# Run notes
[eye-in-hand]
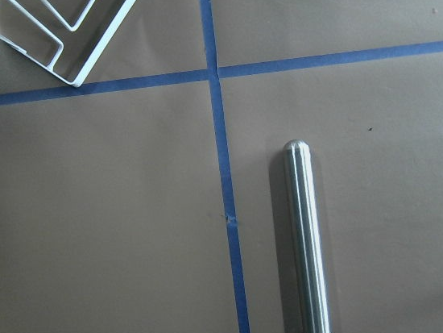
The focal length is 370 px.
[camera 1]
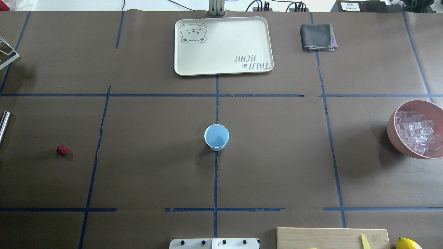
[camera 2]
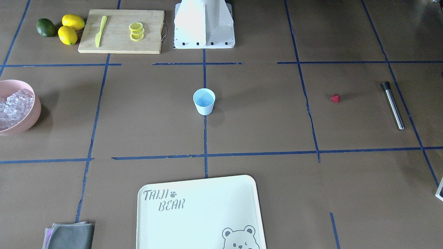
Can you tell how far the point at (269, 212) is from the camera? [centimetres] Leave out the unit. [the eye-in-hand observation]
34.2
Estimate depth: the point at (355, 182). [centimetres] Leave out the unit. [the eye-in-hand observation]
34.3
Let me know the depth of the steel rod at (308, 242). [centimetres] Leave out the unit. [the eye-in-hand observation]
32.6
